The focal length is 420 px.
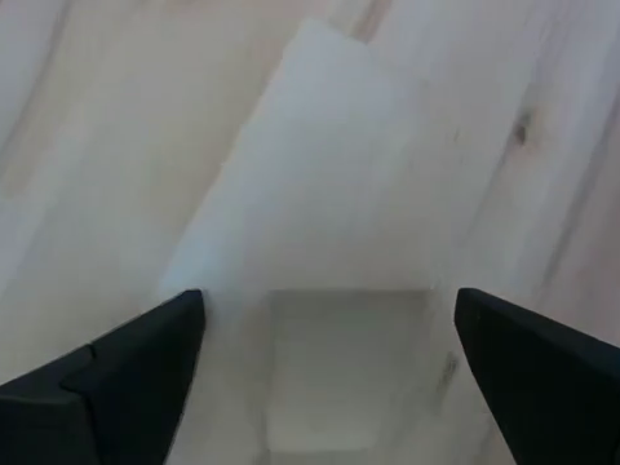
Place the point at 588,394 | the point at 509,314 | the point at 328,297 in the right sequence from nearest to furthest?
1. the point at 588,394
2. the point at 509,314
3. the point at 328,297

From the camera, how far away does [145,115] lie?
11.2cm

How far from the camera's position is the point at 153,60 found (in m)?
0.114

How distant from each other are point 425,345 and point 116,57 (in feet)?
0.378

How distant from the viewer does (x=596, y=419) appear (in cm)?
6.5

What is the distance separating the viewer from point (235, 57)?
117mm

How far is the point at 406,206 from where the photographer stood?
0.117 meters

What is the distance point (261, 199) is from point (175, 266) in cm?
2.9

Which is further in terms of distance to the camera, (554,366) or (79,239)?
(79,239)

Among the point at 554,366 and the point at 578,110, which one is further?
the point at 578,110

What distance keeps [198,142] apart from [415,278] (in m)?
0.070

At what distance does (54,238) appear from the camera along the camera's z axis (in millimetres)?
105

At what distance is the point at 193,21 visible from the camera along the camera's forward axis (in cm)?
11.7

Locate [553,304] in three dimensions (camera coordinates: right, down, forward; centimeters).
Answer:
(6.8, 2.0, 11.9)

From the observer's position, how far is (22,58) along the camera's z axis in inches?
4.32

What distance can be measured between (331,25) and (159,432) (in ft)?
0.371

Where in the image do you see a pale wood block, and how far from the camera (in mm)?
[346, 367], 110 mm

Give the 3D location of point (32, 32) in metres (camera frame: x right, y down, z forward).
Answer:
(-0.076, -0.055, 0.111)
